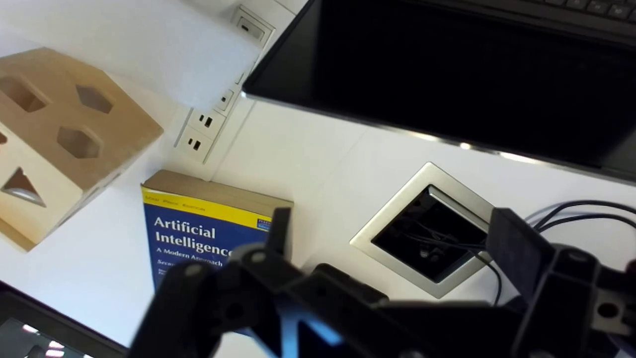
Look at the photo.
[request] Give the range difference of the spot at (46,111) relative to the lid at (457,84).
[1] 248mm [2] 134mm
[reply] [2]
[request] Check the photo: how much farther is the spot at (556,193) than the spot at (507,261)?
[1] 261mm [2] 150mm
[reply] [1]
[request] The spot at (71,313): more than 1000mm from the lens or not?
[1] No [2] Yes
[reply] [1]
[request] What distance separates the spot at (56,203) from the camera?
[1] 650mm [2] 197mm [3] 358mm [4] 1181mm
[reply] [3]
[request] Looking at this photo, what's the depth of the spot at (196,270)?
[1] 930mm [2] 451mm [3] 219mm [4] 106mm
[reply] [4]
